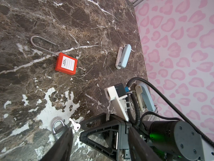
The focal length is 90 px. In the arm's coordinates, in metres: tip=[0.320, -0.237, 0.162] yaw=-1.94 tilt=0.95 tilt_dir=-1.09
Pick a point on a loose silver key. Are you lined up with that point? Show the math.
Loose silver key: pixel (75, 124)
Spot straight below the gripper: (52, 115)
Offset right in the image ~ 0.058 m
Offset up in the image ~ -0.028 m
Image right, in the arm's axes = (cos(yaw), sin(yaw)) = (cos(-1.94), sin(-1.94)) = (-0.361, -0.933)
Image up, in the arm's axes = (-sin(yaw), cos(yaw)) = (0.933, -0.361)
Move = offset right * image right + offset up * image up = 0.058 * (-0.361, -0.933) + (-0.028) * (0.933, -0.361) = (-0.047, -0.044) m
New position = tip + move = (0.320, -0.237) + (-0.047, -0.044) = (0.273, -0.281) m
Distance to move = sqrt((-0.047)**2 + (-0.044)**2) = 0.064 m
Lined up (within 0.02 m)? 0.064 >= 0.02, so no
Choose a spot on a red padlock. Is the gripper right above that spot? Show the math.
Red padlock: pixel (66, 64)
Spot straight below the gripper: (52, 115)
Offset right in the image ~ 0.015 m
Offset up in the image ~ 0.110 m
Image right, in the arm's axes = (cos(yaw), sin(yaw)) = (cos(-1.94), sin(-1.94)) = (-0.361, -0.933)
Image up, in the arm's axes = (-sin(yaw), cos(yaw)) = (0.933, -0.361)
Move = offset right * image right + offset up * image up = 0.015 * (-0.361, -0.933) + 0.110 * (0.933, -0.361) = (0.097, -0.054) m
New position = tip + move = (0.320, -0.237) + (0.097, -0.054) = (0.417, -0.291) m
Distance to move = sqrt(0.097**2 + (-0.054)**2) = 0.111 m
Lined up (within 0.02 m)? 0.111 >= 0.02, so no
